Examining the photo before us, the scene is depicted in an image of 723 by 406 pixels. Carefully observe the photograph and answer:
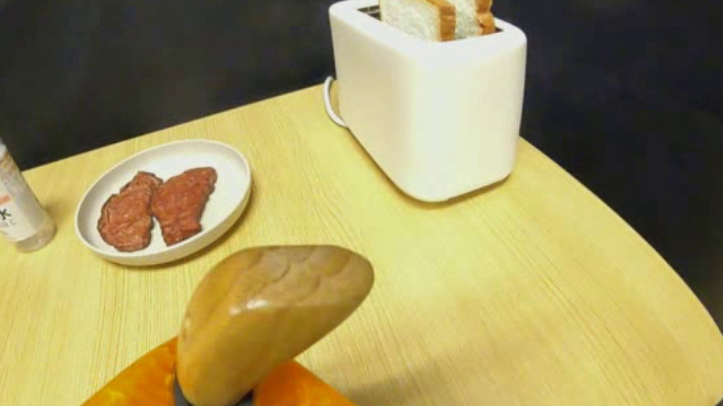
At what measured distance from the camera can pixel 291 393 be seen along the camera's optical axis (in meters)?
0.111

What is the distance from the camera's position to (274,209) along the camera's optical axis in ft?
1.293

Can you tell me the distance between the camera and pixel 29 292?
12.15 inches

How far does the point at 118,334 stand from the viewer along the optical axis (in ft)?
0.921

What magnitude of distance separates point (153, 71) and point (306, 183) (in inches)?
12.09

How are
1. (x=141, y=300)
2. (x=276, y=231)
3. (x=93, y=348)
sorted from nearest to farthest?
1. (x=93, y=348)
2. (x=141, y=300)
3. (x=276, y=231)

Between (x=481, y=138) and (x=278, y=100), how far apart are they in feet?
1.126

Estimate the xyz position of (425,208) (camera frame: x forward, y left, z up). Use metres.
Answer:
(0.380, -0.058, -0.006)

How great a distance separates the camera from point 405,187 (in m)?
0.367

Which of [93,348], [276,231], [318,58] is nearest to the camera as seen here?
[93,348]

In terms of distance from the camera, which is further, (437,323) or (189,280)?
(189,280)

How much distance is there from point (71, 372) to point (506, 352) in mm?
316

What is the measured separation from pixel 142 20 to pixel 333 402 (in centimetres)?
55.6

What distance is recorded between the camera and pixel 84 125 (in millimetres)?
515

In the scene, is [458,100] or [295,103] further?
[295,103]

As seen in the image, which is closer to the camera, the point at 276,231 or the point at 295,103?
the point at 276,231

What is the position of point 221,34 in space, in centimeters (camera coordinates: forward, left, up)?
(51.4, 18.1, 26.4)

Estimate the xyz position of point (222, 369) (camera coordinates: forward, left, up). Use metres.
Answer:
(0.089, 0.029, -0.046)

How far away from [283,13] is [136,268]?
0.432 meters

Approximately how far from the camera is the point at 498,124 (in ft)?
1.079

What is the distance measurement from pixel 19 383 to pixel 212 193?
0.282 m

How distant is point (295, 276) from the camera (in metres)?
0.085

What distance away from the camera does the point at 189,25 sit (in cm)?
48.6
